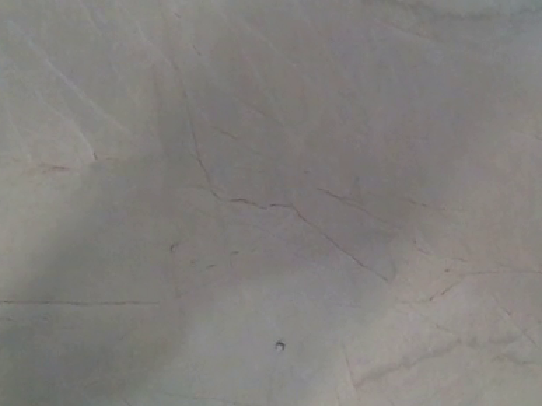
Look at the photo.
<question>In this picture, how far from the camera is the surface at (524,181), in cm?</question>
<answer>30.6 cm</answer>
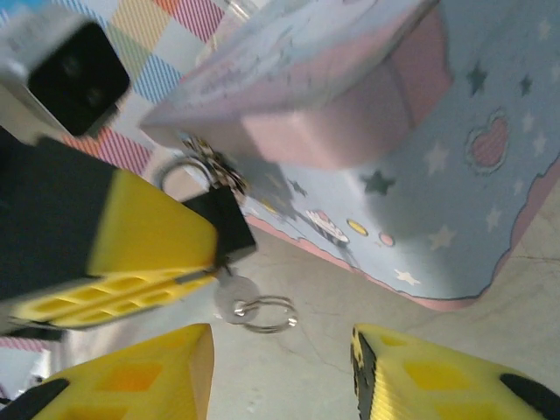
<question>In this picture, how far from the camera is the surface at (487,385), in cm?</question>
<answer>6.0 cm</answer>
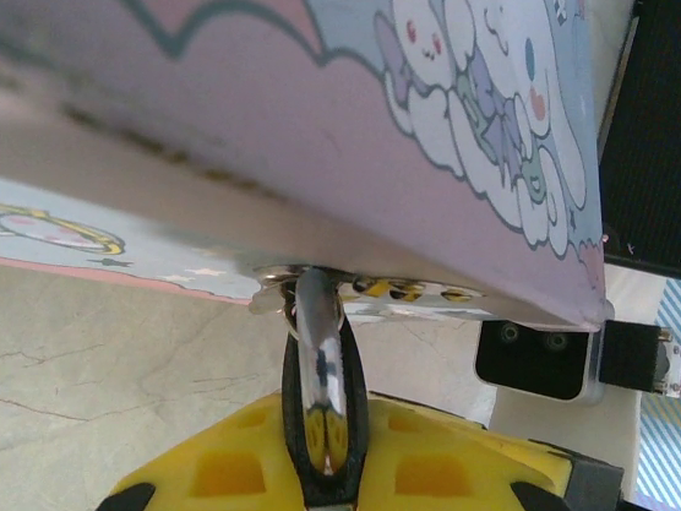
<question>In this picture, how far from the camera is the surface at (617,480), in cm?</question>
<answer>12.5 cm</answer>
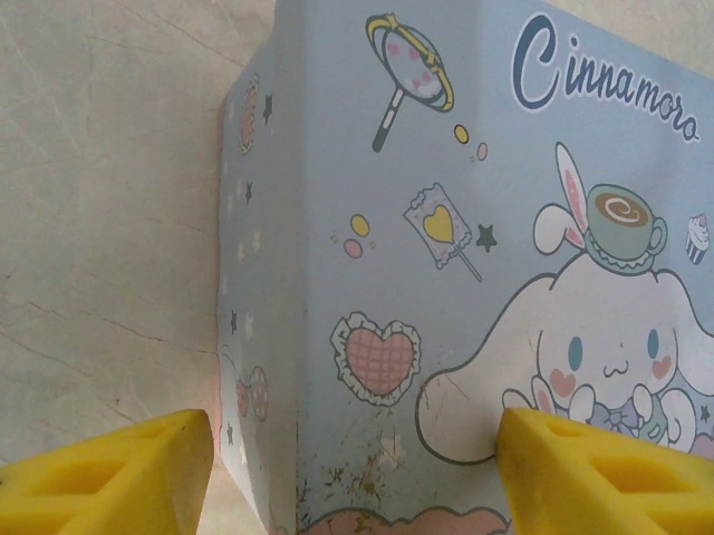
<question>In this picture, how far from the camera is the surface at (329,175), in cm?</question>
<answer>7.6 cm</answer>
